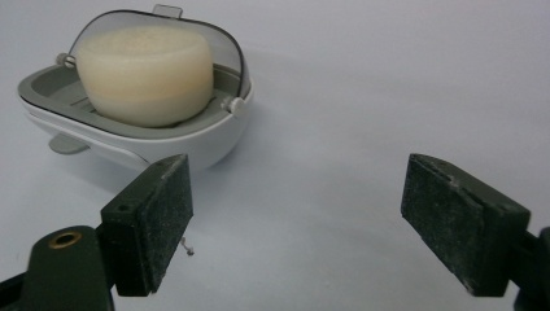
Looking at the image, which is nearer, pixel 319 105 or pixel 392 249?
pixel 392 249

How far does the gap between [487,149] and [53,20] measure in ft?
1.282

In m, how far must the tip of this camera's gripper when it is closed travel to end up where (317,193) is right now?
0.050

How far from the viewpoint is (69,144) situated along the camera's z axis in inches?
5.54

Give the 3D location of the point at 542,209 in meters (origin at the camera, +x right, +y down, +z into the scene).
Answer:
(0.129, 0.026, 0.135)

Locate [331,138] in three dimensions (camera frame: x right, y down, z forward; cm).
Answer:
(3.5, -1.0, 17.2)

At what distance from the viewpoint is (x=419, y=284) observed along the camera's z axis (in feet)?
0.430

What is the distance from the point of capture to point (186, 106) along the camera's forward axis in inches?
5.61

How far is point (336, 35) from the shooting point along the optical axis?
20.6cm

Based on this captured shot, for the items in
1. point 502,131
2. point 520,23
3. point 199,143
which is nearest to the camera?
point 199,143

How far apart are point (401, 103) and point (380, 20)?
73mm

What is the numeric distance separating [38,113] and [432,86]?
22.0 centimetres

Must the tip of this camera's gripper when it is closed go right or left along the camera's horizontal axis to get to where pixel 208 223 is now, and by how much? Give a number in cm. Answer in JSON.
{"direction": "left", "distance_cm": 4.7}

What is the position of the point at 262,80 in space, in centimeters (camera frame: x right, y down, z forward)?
(-0.8, -5.3, 20.1)

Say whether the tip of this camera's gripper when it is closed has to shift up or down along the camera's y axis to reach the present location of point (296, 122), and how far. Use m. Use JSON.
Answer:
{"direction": "up", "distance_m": 0.028}

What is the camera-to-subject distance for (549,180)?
0.140m

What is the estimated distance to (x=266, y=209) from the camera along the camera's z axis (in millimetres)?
160

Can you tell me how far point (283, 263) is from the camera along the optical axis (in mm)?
145

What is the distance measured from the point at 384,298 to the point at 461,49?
6.32 inches

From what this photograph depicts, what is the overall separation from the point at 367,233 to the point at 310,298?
43mm

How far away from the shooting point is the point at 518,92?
0.162m

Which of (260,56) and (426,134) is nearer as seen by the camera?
(426,134)

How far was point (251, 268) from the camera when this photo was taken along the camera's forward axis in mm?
147

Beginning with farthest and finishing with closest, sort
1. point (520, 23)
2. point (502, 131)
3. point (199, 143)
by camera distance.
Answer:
point (520, 23), point (502, 131), point (199, 143)

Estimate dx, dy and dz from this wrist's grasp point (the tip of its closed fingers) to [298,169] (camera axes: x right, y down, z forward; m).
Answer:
(0.006, 0.002, 0.054)

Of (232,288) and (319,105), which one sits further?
(319,105)

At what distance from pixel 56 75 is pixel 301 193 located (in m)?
0.164
